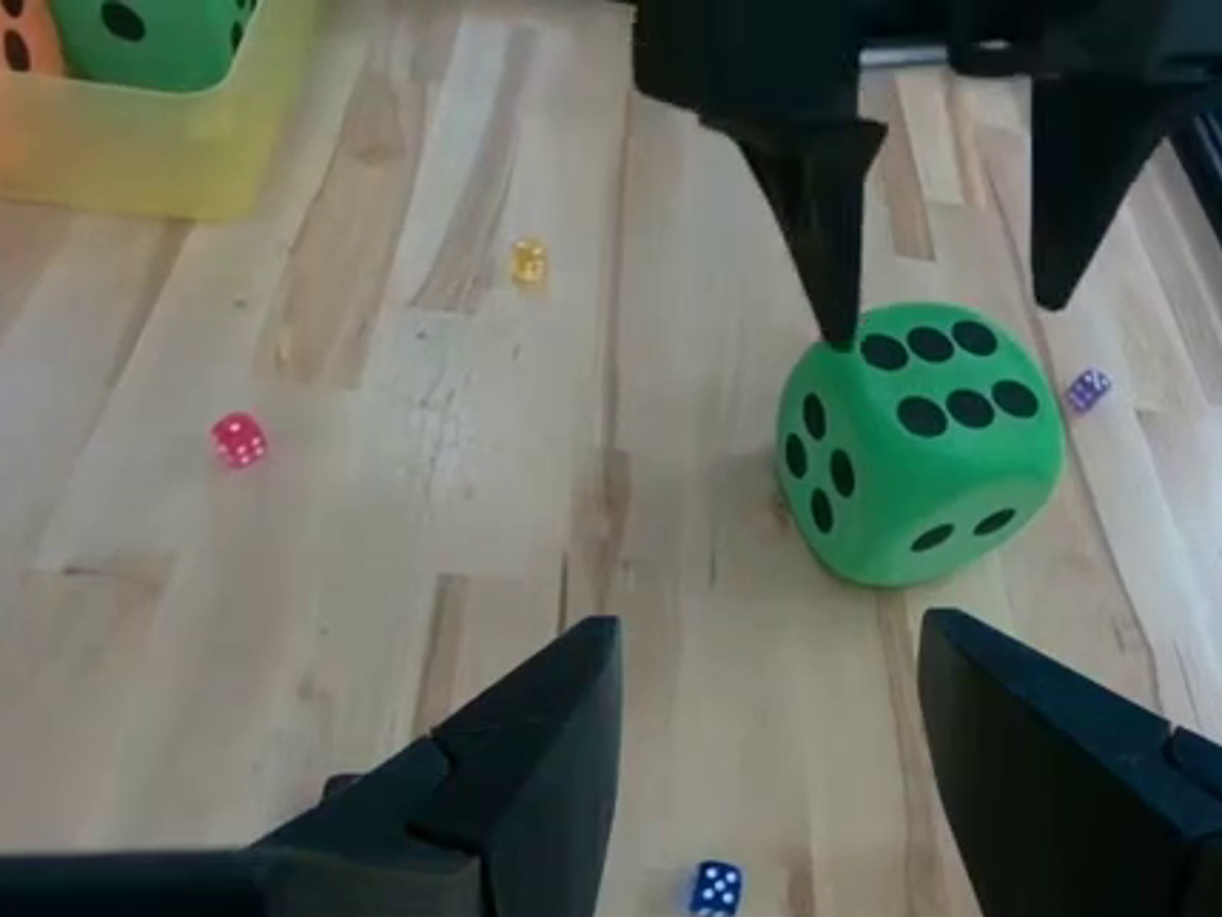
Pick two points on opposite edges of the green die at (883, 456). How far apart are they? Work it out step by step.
Real size ≈ 10.1 cm
Endpoints: (792, 509), (1037, 369)
Apparent size = √((1037 − 792)² + (509 − 369)²) = 282 px
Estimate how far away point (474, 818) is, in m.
0.062
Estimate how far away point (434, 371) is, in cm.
38.0
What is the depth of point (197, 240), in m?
0.396
